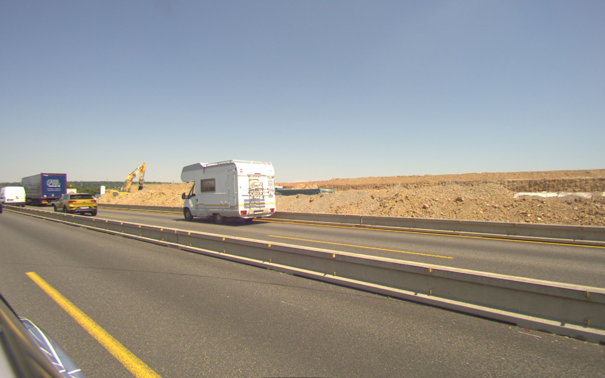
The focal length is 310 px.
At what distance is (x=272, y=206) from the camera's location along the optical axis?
13.7 metres

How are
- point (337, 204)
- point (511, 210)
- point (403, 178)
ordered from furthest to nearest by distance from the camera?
point (403, 178)
point (337, 204)
point (511, 210)

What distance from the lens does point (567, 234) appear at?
8550mm

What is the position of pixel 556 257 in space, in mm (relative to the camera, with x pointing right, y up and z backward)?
(5497, -1439, -6681)

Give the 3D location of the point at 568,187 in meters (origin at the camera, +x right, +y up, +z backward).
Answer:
(25.96, 0.04, -30.11)

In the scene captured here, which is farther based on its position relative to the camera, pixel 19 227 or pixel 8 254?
pixel 19 227

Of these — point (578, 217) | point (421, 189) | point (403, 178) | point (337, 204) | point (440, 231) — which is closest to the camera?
point (440, 231)

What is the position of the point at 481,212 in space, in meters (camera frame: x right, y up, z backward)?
(8.75, -1.16, -14.98)

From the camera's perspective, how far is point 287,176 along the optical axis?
14.3m

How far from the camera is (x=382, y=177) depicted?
1776 inches

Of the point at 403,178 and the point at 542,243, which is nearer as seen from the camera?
the point at 542,243

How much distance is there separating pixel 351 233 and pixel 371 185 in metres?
34.2

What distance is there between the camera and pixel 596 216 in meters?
12.4

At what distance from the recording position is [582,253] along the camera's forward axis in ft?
23.6

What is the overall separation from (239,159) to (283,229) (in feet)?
11.5

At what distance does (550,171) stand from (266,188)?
3388 centimetres

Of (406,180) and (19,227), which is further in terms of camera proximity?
(406,180)

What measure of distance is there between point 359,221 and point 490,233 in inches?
182

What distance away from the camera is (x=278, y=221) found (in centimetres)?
1571

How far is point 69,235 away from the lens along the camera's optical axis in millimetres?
11591

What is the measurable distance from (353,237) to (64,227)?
13.5 meters

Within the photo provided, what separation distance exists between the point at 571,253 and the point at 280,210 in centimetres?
982

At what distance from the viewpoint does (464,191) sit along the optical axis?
117 ft
